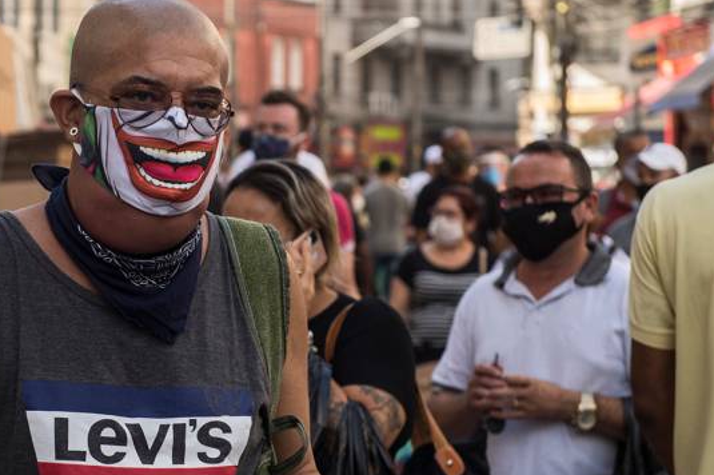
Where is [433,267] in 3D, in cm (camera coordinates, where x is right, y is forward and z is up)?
(37, 1033, -15)

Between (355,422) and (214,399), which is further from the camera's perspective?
(355,422)

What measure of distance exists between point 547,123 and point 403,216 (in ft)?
149

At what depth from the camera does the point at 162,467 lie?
281cm

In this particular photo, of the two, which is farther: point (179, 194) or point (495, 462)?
point (495, 462)

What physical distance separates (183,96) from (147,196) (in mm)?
152

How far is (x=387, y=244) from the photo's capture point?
2068 centimetres

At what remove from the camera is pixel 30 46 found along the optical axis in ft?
189

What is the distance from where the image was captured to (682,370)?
4.07m

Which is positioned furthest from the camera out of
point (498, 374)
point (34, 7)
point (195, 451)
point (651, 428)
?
point (34, 7)

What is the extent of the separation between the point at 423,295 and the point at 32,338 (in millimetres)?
7429

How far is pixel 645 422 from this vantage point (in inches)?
168

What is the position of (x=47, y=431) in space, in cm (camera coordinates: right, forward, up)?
(-41, 279, -26)

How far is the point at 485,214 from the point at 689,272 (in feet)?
27.3

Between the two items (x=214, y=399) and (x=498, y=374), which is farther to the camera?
(x=498, y=374)

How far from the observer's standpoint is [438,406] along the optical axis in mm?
5752

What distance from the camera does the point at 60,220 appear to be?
2.90m

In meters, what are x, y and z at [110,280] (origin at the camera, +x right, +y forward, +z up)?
(-0.33, 2.83, -0.06)

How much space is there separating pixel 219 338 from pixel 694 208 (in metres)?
1.41

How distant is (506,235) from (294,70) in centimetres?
7263

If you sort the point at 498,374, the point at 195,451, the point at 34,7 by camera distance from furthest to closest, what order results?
1. the point at 34,7
2. the point at 498,374
3. the point at 195,451

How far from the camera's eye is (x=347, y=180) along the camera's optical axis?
2220 centimetres

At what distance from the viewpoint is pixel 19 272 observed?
2.84m
